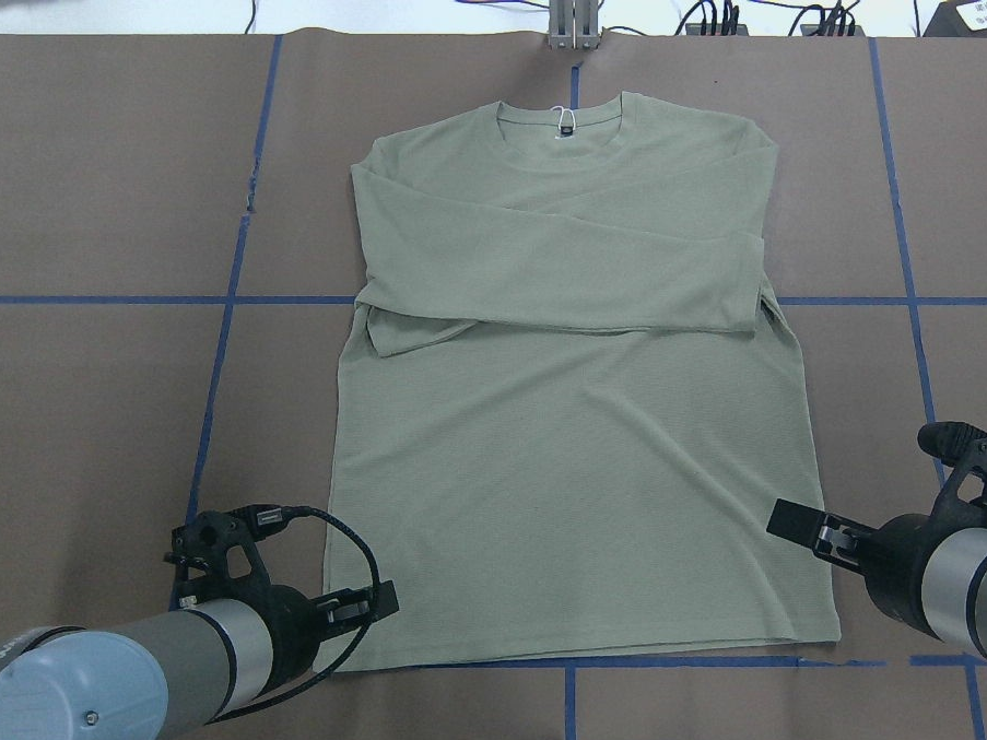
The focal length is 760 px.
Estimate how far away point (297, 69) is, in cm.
100.9
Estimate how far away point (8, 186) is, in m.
0.941
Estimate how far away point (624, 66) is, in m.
1.024
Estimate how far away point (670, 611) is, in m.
0.771
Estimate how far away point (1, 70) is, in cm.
101.9
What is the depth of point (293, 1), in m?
1.197
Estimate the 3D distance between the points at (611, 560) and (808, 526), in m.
0.295
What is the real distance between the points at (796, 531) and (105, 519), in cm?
70.6
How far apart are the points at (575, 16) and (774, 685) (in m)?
0.828
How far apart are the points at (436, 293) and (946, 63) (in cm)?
74.9
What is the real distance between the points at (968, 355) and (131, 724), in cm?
85.8
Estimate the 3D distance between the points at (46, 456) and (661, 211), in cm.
74.4
